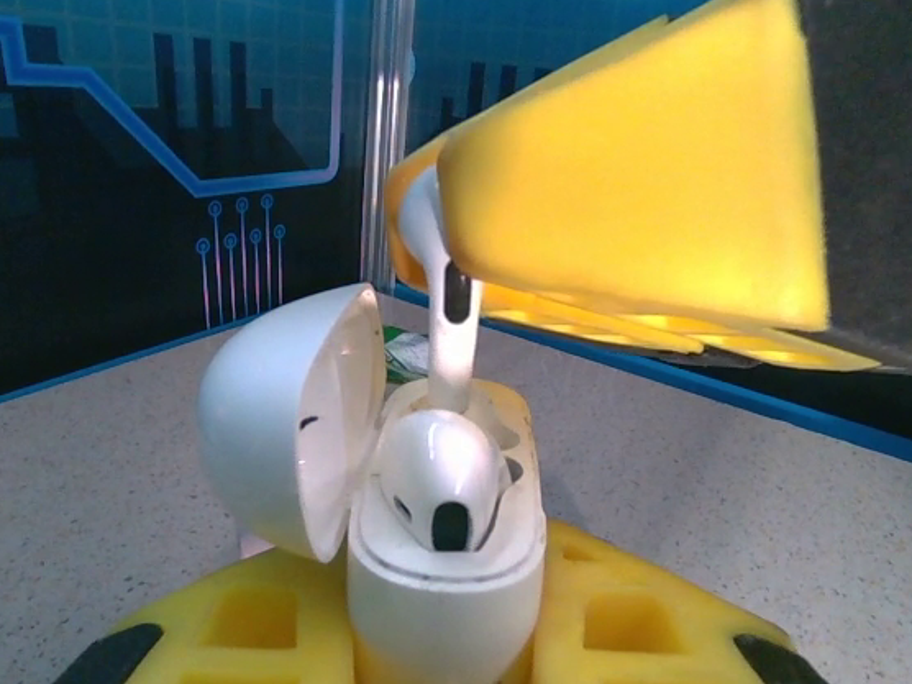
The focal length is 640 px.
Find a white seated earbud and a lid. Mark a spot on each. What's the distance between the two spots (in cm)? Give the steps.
White seated earbud: pixel (442, 468), depth ≈ 5.9 cm
Lid: pixel (292, 394), depth ≈ 5.9 cm
Offset in the image plane ≈ 1.5 cm
Depth offset = 5.9 - 5.9 = 0.0 cm
Distance = √(offset in the image plane² + depth offset²) = √(1.5² + 0.0²) = 1.5 cm
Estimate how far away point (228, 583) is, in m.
0.068
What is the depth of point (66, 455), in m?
0.463
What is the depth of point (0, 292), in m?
0.538
